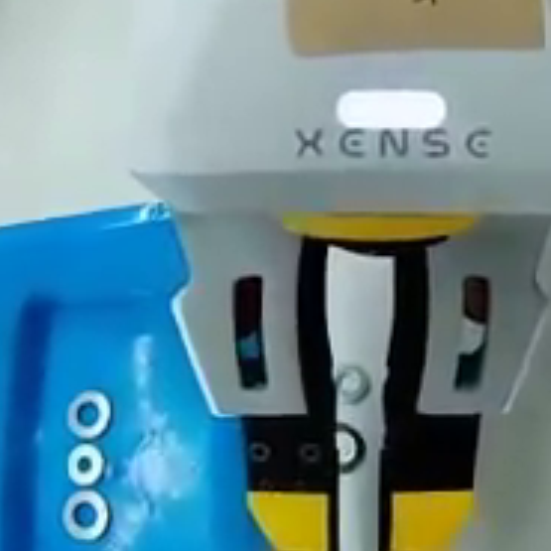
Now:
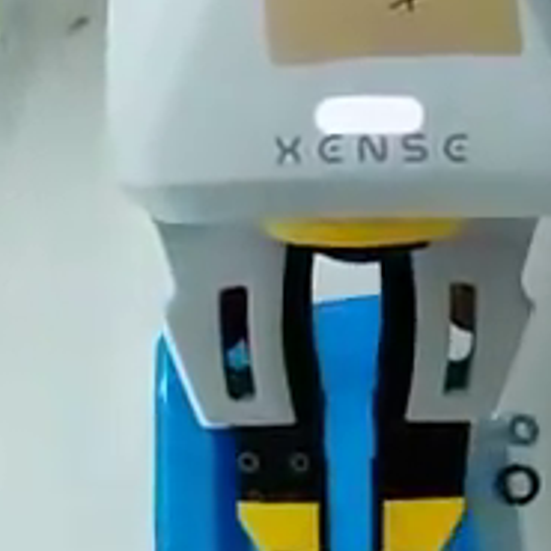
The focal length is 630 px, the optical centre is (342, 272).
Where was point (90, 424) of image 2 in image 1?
out of view
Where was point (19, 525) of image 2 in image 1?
out of view
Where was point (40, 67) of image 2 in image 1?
out of view
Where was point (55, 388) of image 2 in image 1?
out of view
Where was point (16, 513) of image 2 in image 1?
out of view
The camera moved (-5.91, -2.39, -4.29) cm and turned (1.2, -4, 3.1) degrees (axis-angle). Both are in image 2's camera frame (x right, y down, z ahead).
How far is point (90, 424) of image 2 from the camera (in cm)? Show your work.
Same point in image 1: out of view, so can't triangulate
Depth ≈ 31.0 cm
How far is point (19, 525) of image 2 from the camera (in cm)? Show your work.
Same point in image 1: out of view, so can't triangulate
Depth ≈ 28.7 cm
